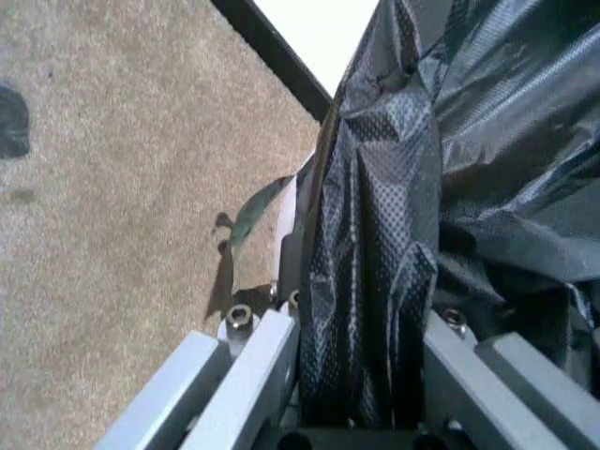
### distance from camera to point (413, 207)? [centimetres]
Approximately 7.4 cm

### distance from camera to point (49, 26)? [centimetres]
Approximately 32.1 cm

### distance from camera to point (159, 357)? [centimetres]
Approximately 34.8 cm

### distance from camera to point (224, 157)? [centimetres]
Approximately 44.6 cm

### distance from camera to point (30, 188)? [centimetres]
Approximately 29.6 cm

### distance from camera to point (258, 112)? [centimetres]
Approximately 49.5 cm

